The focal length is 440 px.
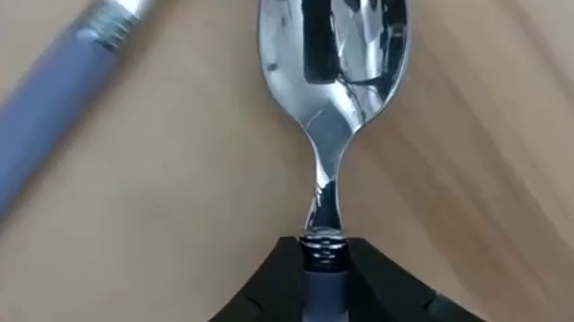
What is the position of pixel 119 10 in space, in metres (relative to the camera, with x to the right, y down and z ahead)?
(-0.040, -0.036, 0.107)

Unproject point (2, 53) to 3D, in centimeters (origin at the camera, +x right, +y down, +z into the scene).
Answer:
(-7.5, -2.8, 11.7)

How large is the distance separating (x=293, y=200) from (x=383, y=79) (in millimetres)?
39

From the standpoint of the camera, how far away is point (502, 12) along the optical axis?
0.376 ft

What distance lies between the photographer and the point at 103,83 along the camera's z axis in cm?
11.6

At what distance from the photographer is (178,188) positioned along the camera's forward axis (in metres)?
0.118

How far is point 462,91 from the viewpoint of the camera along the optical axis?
11.6cm

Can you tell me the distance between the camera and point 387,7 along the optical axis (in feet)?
0.326

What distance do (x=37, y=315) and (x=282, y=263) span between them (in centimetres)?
7.9

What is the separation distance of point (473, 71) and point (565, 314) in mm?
71

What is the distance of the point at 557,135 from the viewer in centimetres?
11.6

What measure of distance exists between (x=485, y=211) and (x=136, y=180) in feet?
0.309

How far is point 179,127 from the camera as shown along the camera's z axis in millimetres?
117

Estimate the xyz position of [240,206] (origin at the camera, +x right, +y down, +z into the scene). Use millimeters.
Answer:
(-13, 12, 118)

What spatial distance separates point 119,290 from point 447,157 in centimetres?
9.6

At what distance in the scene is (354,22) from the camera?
9.9 cm

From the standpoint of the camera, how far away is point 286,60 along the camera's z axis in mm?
100

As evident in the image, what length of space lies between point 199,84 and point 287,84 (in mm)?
28
